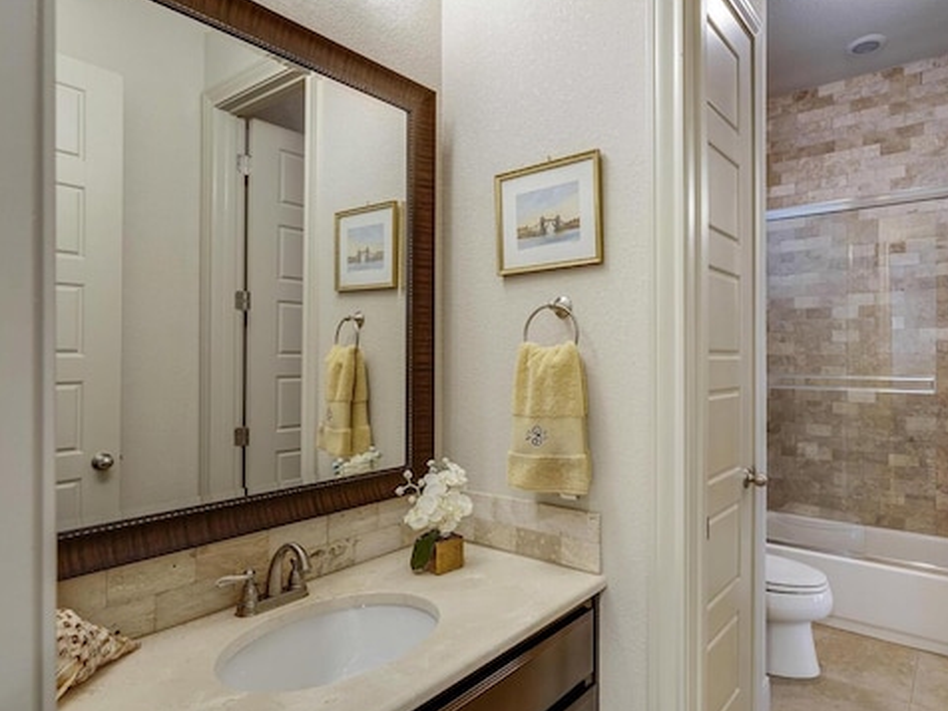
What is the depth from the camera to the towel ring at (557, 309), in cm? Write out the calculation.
Edge pixels: (523, 325), (579, 325)
Physical size across the view ≈ 14.3 cm
Size in pixels = 579 - 523 = 56 px
Focal length ≈ 560 px
Distance = focal length · physical size / size in pixels = 560 · 14.3 / 56 = 143.0 cm
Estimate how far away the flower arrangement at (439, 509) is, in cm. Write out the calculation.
Edge pixels: (428, 461), (448, 572)
Physical size across the view ≈ 28.3 cm
Size in pixels = √((448 - 428)² + (572 - 461)²) = 113 px
Distance = focal length · physical size / size in pixels = 560 · 28.3 / 113 = 140.2 cm
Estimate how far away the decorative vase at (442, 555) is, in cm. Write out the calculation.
Edge pixels: (444, 537), (444, 574)
Physical size across the view ≈ 9.3 cm
Size in pixels = 574 - 537 = 37 px
Distance = focal length · physical size / size in pixels = 560 · 9.3 / 37 = 140.8 cm
